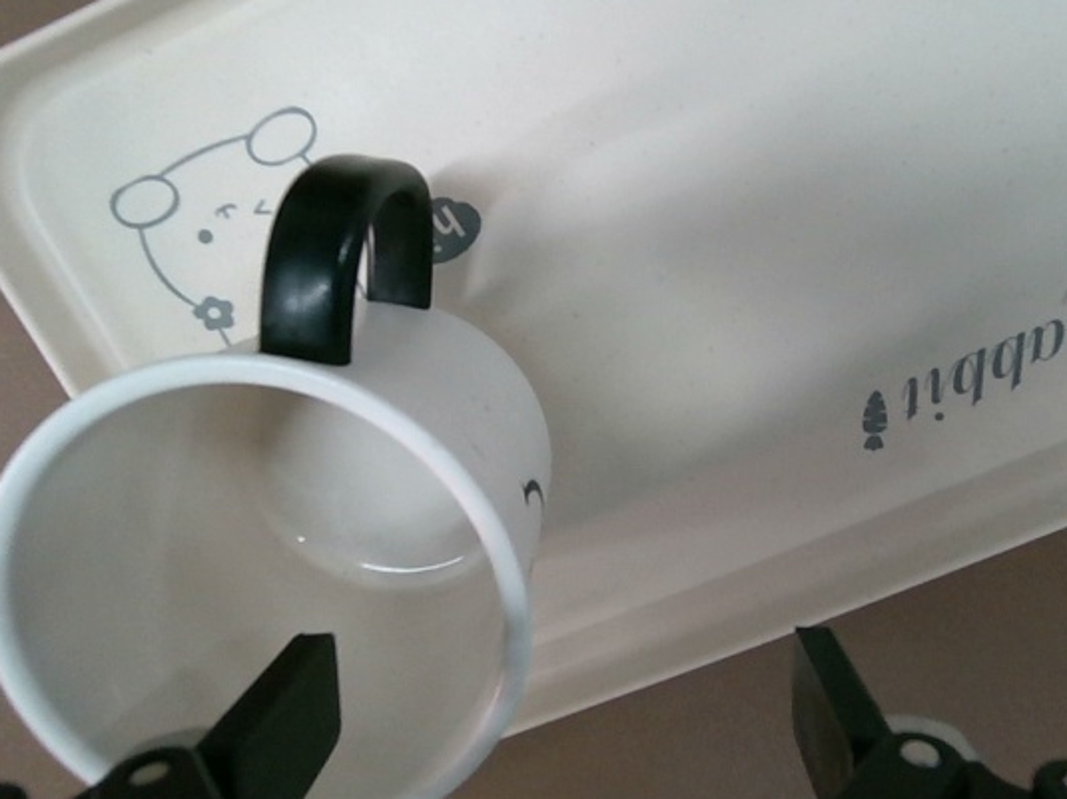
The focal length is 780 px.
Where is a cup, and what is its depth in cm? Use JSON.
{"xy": [340, 475], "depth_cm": 21.7}
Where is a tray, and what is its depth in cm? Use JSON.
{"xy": [840, 178], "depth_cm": 19.9}
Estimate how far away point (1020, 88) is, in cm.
19.4
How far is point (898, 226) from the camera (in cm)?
20.2
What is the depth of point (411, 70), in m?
0.193
